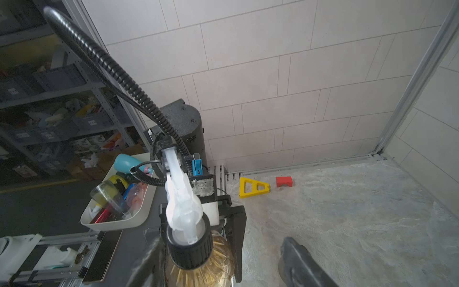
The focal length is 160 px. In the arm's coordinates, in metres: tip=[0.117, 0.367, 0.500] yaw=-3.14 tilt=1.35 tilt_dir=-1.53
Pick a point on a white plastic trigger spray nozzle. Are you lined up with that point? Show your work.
White plastic trigger spray nozzle: pixel (184, 209)
Going straight down, the gripper lands: below the image
Error right in the image ~ -0.022 m
Error up in the image ~ 0.013 m
Image right, in the arm's axes = (cos(yaw), sin(yaw)) = (cos(-3.14), sin(-3.14)) = (-1.000, -0.002)
Image up, in the arm's axes = (-sin(yaw), cos(yaw)) = (0.002, -1.000)
Move = error right * image right + error up * image up = -0.022 * (-1.000, -0.002) + 0.013 * (0.002, -1.000) = (0.022, -0.013) m
New position = tip + move = (0.117, 0.367) + (0.022, -0.013) = (0.139, 0.354) m
Length of the move = sqrt(0.022**2 + (-0.013)**2) = 0.026 m
Lined up (within 0.02 m)? 0.026 >= 0.02, so no
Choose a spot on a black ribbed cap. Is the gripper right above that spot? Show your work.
Black ribbed cap: pixel (192, 255)
Going straight down, the gripper lands: below the image
Error right in the image ~ -0.021 m
Error up in the image ~ -0.002 m
Image right, in the arm's axes = (cos(yaw), sin(yaw)) = (cos(-3.14), sin(-3.14)) = (-1.000, -0.002)
Image up, in the arm's axes = (-sin(yaw), cos(yaw)) = (0.002, -1.000)
Move = error right * image right + error up * image up = -0.021 * (-1.000, -0.002) + (-0.002) * (0.002, -1.000) = (0.021, 0.002) m
New position = tip + move = (0.117, 0.367) + (0.021, 0.002) = (0.138, 0.369) m
Length of the move = sqrt(0.021**2 + 0.002**2) = 0.021 m
Lined up (within 0.02 m)? 0.021 >= 0.02, so no
